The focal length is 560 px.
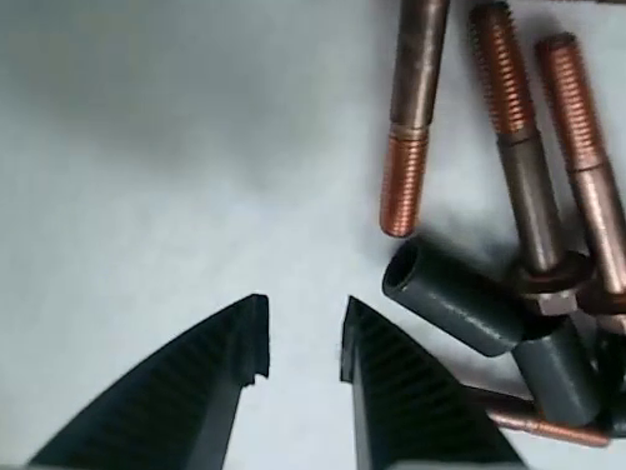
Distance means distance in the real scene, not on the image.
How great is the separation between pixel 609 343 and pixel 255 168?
4.17 inches

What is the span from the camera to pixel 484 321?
149mm

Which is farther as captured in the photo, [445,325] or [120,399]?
[445,325]

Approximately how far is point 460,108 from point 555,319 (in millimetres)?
61

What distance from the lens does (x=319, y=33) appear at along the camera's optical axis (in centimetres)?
13.1

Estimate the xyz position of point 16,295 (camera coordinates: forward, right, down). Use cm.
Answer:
(17.2, -9.1, 1.9)

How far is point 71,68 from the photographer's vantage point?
13.8 cm

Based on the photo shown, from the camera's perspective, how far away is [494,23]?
0.121m

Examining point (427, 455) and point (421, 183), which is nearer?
point (427, 455)

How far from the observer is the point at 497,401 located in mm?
168

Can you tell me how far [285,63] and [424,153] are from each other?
0.129 feet

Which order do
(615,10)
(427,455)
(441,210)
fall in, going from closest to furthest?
(427,455) < (615,10) < (441,210)

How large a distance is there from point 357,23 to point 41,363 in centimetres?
14.5

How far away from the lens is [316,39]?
0.131m

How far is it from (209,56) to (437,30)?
53 millimetres

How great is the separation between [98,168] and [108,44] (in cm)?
3.3

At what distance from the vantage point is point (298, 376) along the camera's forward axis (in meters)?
0.178

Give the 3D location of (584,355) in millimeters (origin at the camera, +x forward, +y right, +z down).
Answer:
(155, 74, 33)

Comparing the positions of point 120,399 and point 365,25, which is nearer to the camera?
point 120,399

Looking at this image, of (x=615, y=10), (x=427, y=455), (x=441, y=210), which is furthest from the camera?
(x=441, y=210)

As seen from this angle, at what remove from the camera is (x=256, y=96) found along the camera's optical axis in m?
0.139

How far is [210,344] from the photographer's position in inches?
4.55

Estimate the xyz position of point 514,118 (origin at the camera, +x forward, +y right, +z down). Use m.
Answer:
(0.128, 0.045, -0.026)
